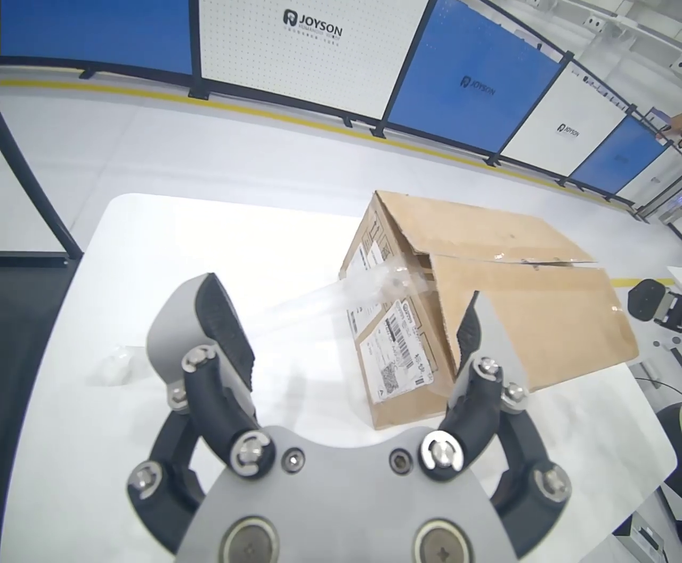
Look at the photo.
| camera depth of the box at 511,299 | 24cm |
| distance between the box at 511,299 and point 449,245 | 8cm |
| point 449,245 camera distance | 25cm |
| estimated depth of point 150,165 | 125cm |
